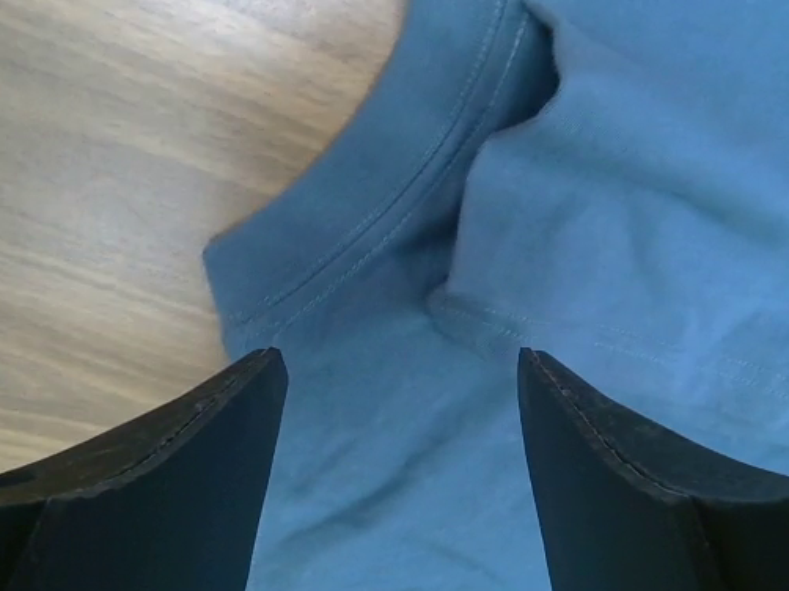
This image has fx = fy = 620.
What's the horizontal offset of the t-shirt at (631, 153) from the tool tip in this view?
Right 6.6 cm
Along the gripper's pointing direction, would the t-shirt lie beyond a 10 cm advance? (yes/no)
No
